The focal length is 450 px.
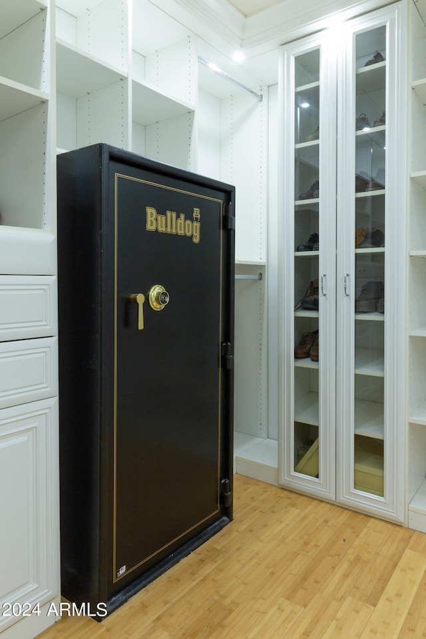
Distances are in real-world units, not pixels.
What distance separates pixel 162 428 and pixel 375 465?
1141 mm

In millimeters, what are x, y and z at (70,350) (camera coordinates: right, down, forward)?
(-513, 111, 1630)

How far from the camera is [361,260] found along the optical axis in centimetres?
223

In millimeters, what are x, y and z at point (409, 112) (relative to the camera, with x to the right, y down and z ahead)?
(885, -933, 2049)

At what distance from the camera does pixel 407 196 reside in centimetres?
207

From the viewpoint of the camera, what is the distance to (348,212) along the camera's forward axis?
7.34 feet

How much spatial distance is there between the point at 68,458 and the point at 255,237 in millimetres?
1874

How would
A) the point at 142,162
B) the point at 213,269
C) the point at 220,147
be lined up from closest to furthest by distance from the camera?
1. the point at 142,162
2. the point at 213,269
3. the point at 220,147

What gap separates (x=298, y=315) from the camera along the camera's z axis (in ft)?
7.99

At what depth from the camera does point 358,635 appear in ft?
4.92

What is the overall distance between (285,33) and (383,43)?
1.64 ft

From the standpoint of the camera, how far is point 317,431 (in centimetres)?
241

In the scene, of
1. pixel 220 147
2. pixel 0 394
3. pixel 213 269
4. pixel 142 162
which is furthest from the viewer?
pixel 220 147

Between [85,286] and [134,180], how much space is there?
1.37ft

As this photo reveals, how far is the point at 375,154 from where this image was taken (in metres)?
2.17

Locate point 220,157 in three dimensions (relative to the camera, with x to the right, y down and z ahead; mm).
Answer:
(52, -1109, 3107)

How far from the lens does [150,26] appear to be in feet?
7.01

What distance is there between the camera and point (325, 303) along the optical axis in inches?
91.6

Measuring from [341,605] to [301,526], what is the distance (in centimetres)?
53

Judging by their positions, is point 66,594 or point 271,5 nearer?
point 66,594

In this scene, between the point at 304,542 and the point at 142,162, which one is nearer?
the point at 142,162

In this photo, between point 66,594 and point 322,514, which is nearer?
point 66,594

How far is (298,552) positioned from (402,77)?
216 centimetres
